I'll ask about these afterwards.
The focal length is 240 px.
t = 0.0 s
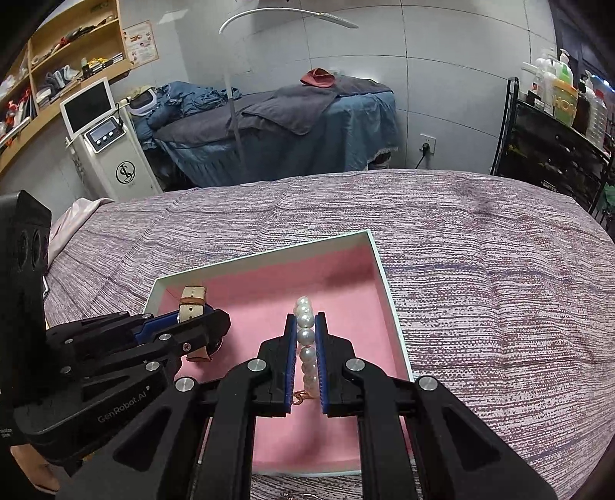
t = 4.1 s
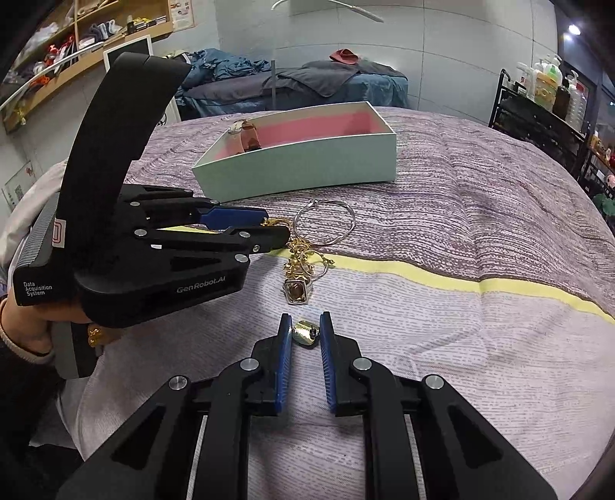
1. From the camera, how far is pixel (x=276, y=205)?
Roughly 0.213 metres from the viewpoint.
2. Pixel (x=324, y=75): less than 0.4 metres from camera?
no
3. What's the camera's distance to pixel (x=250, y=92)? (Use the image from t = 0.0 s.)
The depth is 1.466 metres.
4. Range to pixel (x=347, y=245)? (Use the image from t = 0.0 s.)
0.171 metres or so.
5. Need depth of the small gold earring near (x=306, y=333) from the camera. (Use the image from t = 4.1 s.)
Approximately 0.119 metres.
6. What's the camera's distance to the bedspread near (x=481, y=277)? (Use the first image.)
The camera is 0.158 metres from the bedspread near (x=481, y=277).
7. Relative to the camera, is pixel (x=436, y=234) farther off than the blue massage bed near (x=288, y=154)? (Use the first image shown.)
no
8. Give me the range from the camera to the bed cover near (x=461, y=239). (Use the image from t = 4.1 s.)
0.150 metres.
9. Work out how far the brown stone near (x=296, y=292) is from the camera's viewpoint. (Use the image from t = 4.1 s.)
The brown stone near (x=296, y=292) sits about 0.141 metres away.
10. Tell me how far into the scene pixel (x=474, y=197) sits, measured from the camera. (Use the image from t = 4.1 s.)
It's about 0.178 metres away.
